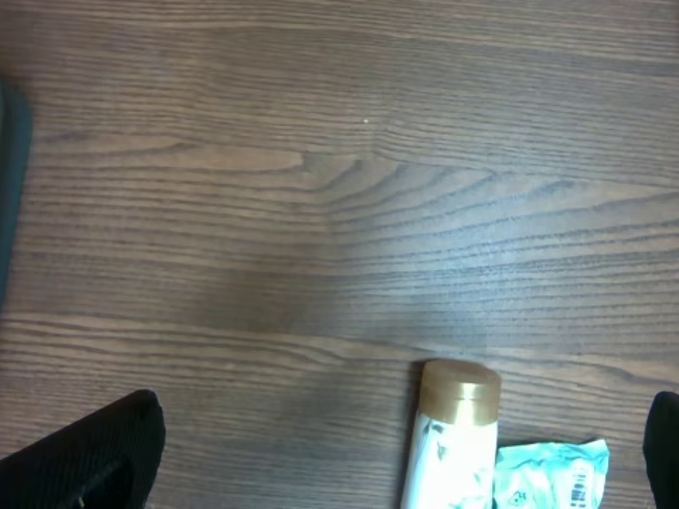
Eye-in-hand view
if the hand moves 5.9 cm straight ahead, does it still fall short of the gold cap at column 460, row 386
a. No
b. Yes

b

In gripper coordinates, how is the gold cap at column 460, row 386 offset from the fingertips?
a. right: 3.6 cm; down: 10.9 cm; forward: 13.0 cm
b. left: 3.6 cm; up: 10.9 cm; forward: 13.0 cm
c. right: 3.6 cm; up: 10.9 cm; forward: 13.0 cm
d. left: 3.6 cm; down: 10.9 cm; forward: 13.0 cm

a

